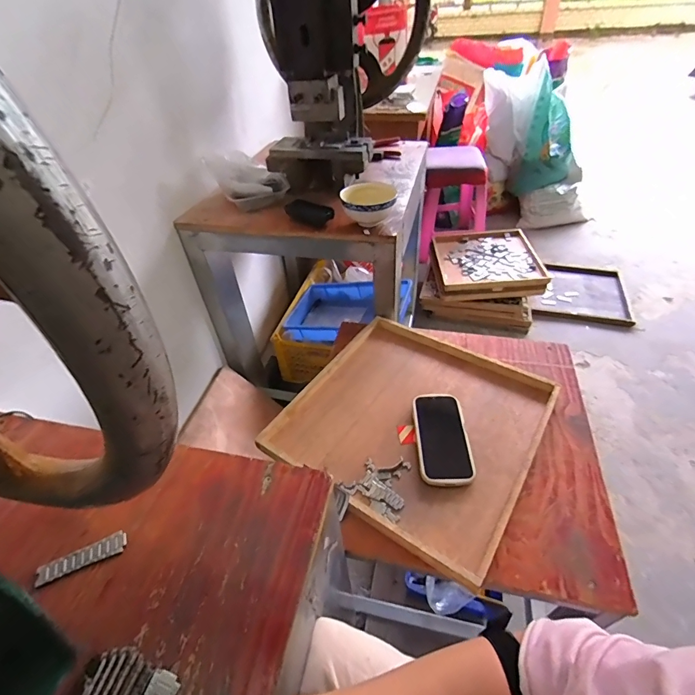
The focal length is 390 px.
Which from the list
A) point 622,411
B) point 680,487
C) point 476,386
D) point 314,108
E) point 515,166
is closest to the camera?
point 476,386

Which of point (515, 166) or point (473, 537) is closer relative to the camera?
point (473, 537)

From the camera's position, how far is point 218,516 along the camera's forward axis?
0.39m

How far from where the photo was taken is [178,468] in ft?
1.41

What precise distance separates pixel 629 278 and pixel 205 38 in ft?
6.31

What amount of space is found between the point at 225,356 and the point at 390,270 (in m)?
0.57

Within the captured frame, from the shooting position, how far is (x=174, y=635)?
317mm

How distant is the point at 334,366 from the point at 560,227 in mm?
2048

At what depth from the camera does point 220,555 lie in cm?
36.0

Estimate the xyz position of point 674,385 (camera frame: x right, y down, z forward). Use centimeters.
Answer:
(114.0, 13.3, 136.3)

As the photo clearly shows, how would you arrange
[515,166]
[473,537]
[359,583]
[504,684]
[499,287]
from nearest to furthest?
[504,684], [473,537], [359,583], [499,287], [515,166]

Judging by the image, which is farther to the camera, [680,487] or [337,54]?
[680,487]

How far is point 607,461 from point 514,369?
698 mm

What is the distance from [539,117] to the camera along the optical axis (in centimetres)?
205.0

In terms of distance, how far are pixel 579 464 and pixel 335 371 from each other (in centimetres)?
45.1

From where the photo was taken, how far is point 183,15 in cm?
88.3

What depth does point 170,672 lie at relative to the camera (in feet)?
0.97

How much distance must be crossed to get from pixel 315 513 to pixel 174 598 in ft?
0.46

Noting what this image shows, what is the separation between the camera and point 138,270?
811 mm

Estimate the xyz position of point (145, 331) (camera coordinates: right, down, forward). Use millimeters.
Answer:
(-66, -5, 128)

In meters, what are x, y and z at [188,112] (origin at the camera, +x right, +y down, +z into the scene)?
(-0.363, -0.535, 0.886)

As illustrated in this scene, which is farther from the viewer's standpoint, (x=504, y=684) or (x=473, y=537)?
(x=473, y=537)

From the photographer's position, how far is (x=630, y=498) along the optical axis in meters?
1.10
